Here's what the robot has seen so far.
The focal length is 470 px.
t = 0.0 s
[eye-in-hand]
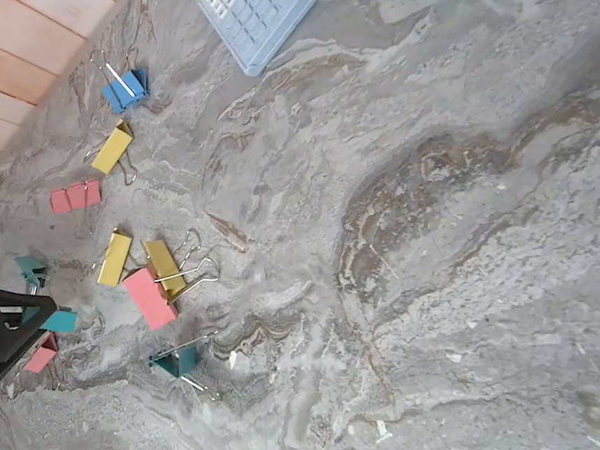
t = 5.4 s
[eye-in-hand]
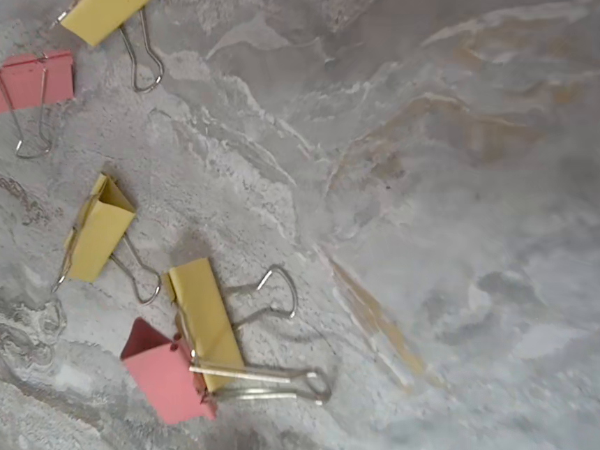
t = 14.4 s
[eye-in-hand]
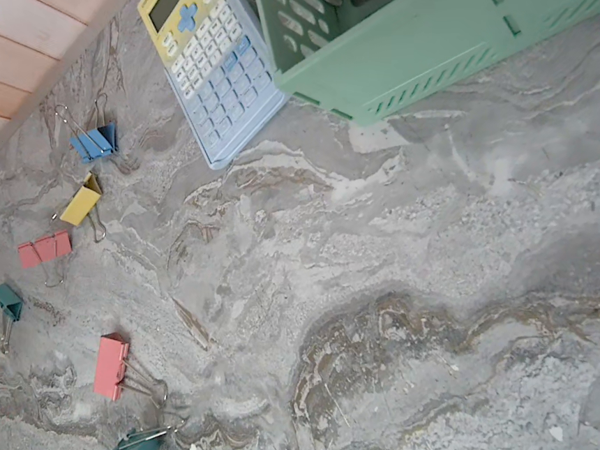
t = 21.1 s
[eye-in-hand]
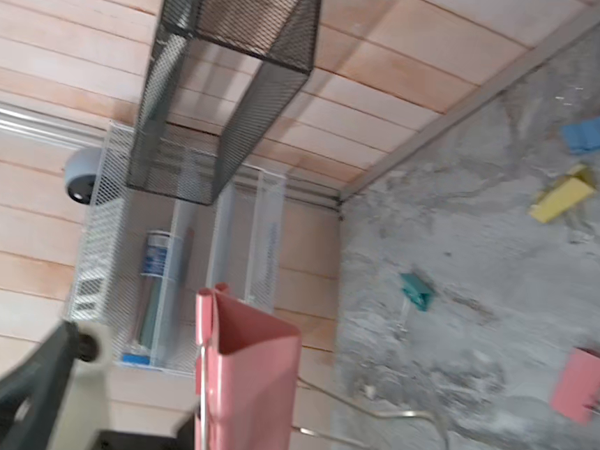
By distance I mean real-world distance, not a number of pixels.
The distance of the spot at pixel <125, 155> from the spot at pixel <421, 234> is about 16.5 in.
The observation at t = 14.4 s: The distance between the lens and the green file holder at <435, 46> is 8.7 in.
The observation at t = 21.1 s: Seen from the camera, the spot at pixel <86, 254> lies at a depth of 23.9 in.
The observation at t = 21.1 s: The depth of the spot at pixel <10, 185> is 26.7 in.
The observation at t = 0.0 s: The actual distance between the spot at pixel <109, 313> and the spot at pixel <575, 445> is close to 15.1 in.
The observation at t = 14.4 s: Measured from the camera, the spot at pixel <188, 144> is 14.6 in away.
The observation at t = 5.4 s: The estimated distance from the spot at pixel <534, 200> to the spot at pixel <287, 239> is 3.2 in.
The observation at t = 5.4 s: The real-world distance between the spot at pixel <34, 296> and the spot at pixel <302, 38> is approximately 8.4 in.
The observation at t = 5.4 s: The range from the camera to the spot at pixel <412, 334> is 6.7 in.
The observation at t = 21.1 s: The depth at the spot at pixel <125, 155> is 25.3 in.
